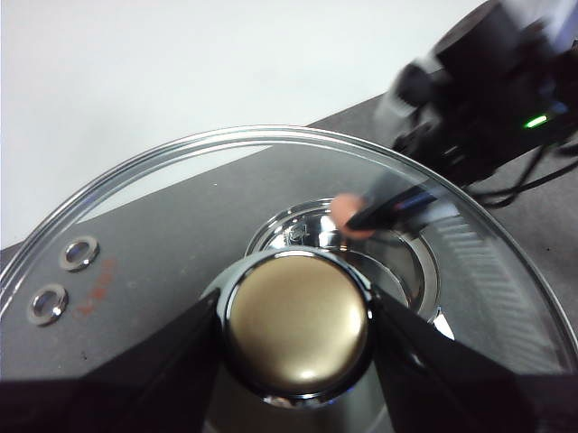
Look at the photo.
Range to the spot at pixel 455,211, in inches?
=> Somewhere near 9.1 in.
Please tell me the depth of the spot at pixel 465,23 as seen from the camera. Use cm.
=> Roughly 28.8 cm from the viewpoint.
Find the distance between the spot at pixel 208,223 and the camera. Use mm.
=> About 742 mm.
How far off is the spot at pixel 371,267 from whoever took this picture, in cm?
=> About 57.7 cm from the camera.
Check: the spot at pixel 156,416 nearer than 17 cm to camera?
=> Yes
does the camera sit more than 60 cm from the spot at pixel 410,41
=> Yes
